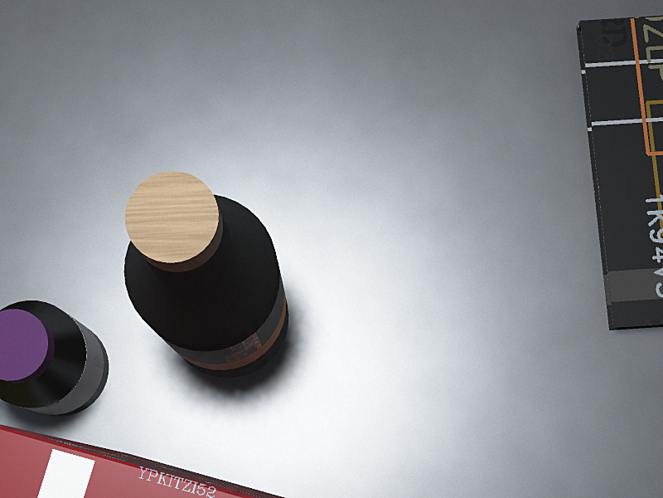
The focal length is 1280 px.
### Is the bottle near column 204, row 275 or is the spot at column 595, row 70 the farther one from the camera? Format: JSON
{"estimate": "spot at column 595, row 70"}

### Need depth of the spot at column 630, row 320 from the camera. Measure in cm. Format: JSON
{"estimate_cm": 62.4}

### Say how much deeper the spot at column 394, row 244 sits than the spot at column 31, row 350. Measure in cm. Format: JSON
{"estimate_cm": 11.1}

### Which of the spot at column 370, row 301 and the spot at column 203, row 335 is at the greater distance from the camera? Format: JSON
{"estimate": "spot at column 370, row 301"}

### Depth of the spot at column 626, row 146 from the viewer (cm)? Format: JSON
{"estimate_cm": 64.1}

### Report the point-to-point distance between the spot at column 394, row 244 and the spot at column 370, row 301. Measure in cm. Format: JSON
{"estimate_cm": 3.2}

